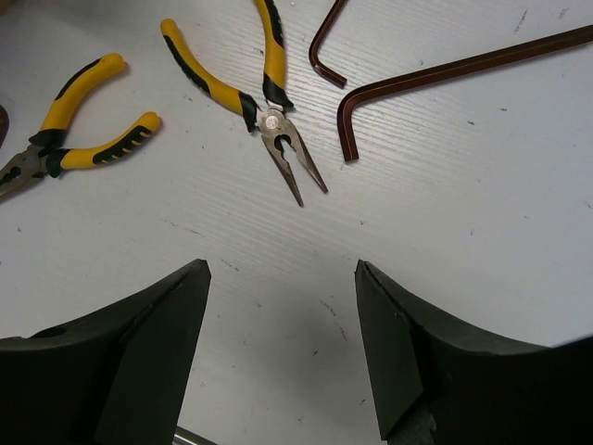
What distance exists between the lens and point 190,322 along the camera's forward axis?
0.128 meters

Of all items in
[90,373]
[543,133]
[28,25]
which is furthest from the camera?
[28,25]

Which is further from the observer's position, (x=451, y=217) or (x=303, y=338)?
(x=303, y=338)

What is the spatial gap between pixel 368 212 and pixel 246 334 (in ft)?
0.426

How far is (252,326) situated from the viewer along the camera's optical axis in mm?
277

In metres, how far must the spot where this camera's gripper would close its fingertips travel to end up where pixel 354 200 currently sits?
0.123

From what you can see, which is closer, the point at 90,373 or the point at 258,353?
the point at 90,373

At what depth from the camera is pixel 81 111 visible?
27.5cm

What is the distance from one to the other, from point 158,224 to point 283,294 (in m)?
0.109

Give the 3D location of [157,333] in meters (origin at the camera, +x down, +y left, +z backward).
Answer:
(0.028, 0.037, -0.097)

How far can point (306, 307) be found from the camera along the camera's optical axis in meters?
0.270

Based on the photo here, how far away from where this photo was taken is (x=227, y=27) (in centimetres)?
25.5

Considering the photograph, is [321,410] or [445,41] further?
[321,410]

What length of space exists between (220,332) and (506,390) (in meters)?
0.253

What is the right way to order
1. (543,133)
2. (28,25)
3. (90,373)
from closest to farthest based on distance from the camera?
(90,373)
(543,133)
(28,25)

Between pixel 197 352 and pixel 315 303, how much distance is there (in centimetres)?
10.3

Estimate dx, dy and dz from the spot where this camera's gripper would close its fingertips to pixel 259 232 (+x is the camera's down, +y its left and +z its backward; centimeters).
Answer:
(-1.3, 2.1, -11.9)

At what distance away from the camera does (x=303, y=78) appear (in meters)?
0.252

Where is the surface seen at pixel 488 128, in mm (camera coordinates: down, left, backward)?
(-67, -128, -240)

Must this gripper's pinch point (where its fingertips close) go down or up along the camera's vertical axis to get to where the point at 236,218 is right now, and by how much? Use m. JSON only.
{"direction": "up", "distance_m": 0.024}

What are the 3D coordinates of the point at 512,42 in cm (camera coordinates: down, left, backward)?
(-12.1, -14.0, -23.3)

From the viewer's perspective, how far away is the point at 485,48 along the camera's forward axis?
0.772 ft

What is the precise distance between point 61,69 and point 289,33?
0.176 m

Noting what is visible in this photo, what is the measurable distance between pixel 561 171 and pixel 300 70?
18.8 cm

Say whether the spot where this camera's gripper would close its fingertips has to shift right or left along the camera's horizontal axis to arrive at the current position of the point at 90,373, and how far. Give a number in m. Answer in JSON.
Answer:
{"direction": "left", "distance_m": 0.032}

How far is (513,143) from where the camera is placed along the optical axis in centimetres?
24.0

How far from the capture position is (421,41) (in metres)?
0.240
